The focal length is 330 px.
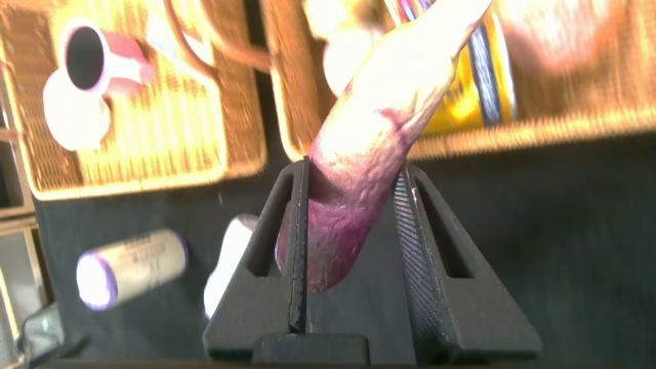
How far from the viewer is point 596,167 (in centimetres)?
24.9

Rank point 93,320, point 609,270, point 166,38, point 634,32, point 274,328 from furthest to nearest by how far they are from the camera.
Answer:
point 93,320 > point 166,38 > point 609,270 > point 634,32 > point 274,328

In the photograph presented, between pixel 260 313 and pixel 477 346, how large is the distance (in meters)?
0.05

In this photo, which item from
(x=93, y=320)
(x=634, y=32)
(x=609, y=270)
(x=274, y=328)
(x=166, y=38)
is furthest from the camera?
(x=93, y=320)

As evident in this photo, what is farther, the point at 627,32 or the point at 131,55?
the point at 131,55

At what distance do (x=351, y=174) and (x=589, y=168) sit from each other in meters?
0.23

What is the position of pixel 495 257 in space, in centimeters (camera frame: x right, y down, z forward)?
(14.9, 6.1, 29.1)

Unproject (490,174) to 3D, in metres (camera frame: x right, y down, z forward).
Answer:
(0.141, -0.012, 0.283)

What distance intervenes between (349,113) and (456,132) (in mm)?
145

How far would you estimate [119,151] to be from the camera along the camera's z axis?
19.98 inches

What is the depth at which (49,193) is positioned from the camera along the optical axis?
1.654ft

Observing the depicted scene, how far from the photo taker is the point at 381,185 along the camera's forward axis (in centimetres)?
12.3

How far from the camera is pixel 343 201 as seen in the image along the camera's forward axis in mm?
127

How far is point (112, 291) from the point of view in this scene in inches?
14.53

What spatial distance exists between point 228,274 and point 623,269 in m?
0.38

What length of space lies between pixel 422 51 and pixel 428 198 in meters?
0.04

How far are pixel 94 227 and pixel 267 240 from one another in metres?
0.62

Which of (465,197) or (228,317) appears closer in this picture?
(228,317)

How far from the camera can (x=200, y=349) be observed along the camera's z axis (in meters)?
0.48

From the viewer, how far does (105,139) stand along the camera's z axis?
51.6cm

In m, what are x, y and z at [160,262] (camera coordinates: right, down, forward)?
(-0.210, 0.095, 0.420)

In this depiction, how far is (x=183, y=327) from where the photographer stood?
494 mm

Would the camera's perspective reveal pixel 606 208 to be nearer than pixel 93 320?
Yes
